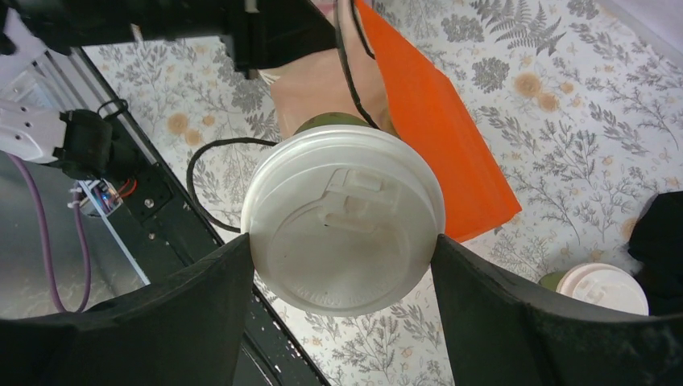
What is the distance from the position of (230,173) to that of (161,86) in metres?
0.214

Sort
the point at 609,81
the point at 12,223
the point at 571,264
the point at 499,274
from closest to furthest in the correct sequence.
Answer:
the point at 499,274
the point at 571,264
the point at 609,81
the point at 12,223

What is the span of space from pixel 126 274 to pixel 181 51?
0.395m

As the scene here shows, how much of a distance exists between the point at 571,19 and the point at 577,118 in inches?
6.65

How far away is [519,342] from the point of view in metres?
0.072

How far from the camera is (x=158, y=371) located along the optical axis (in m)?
0.071

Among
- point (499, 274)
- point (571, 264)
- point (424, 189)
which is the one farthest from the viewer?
point (571, 264)

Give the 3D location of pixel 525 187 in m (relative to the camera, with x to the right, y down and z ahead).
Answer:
(0.268, -0.014, 0.513)

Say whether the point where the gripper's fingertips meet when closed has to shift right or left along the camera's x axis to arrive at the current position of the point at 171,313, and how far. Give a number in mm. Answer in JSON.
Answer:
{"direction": "left", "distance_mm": 37}

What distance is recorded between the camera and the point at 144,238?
0.559 meters

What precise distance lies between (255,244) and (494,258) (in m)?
0.446

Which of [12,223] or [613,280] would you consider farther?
[12,223]

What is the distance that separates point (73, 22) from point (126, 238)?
456 millimetres

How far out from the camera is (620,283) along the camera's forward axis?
0.368 m

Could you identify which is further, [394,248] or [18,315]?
[18,315]

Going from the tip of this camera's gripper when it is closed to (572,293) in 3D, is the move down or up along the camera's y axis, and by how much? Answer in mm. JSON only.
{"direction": "down", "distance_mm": 85}

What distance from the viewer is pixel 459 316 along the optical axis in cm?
11.0

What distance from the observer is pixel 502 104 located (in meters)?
0.539

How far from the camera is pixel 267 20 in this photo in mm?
247

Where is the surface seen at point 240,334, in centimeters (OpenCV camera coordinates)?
(-3.8, 4.9, 12.5)

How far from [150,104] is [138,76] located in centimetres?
6.3

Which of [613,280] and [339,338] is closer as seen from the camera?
[613,280]

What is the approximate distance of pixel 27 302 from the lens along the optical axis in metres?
0.564

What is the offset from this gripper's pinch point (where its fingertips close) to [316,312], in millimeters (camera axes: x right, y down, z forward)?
(-12, 34, 8)

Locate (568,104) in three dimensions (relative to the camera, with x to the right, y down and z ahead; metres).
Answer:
(0.342, -0.143, 0.529)

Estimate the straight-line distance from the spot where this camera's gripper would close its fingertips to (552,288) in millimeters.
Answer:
369

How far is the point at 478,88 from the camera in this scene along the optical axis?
54.9 centimetres
